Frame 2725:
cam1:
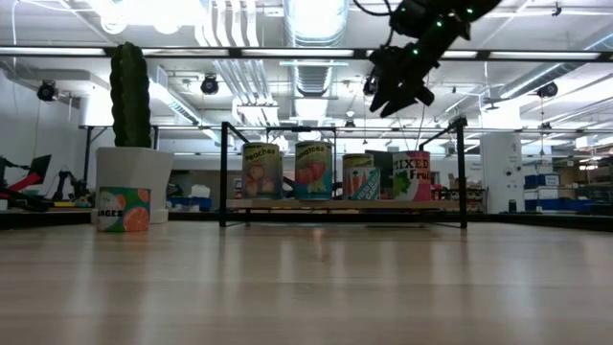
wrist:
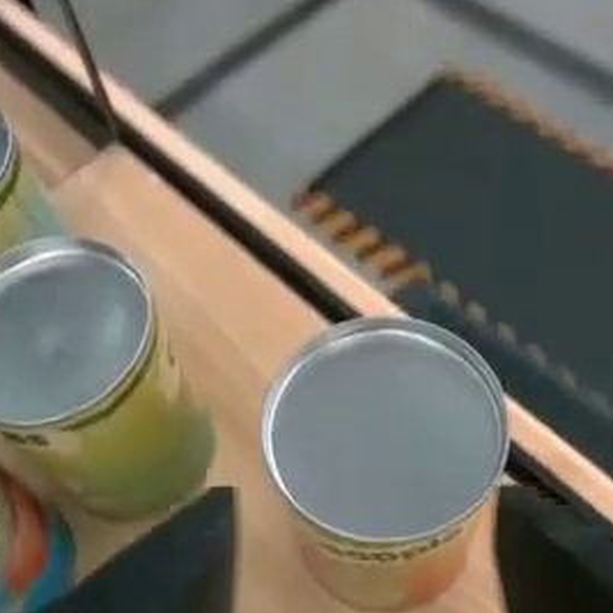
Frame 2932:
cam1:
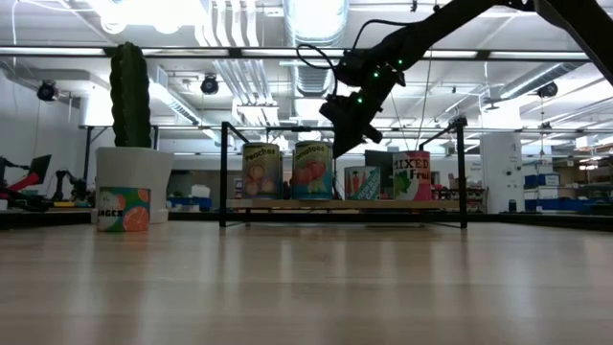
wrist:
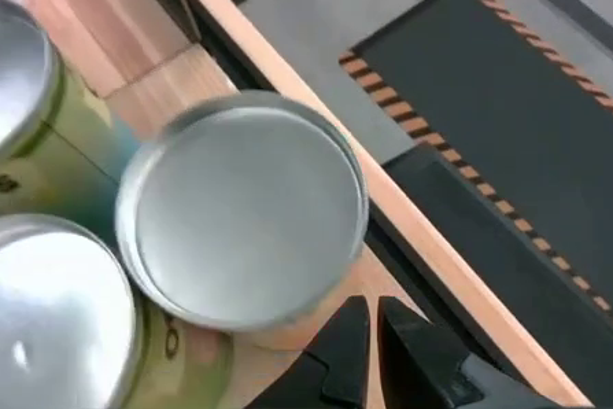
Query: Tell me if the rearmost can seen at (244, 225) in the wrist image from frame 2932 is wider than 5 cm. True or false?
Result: true
